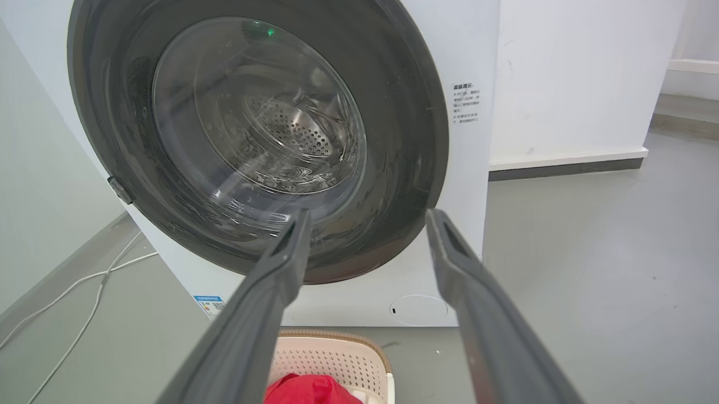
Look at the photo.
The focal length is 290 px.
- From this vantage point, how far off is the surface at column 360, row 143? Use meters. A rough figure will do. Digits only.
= 0.40
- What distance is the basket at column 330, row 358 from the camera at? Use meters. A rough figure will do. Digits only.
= 0.56
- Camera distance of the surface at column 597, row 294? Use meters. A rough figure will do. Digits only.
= 0.65
